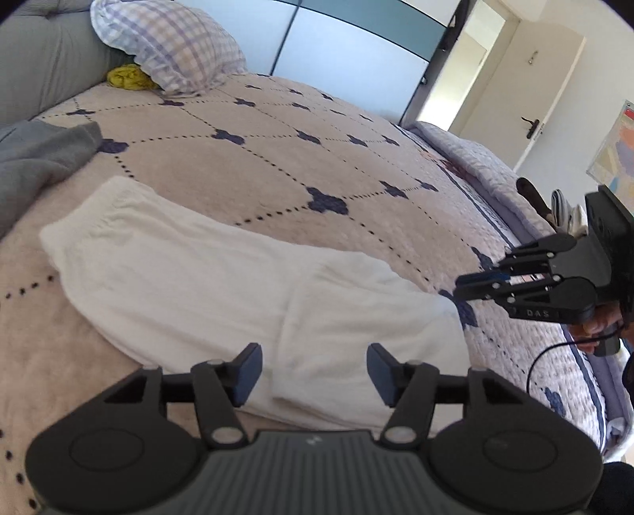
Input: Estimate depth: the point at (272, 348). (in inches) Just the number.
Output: 7.6
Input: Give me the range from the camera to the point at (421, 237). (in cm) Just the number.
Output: 43.0
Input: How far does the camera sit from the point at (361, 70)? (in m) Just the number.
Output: 1.470
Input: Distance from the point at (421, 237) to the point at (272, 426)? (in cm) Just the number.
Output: 36.2
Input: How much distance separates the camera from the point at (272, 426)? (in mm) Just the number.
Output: 160
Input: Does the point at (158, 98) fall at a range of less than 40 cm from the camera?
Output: No.
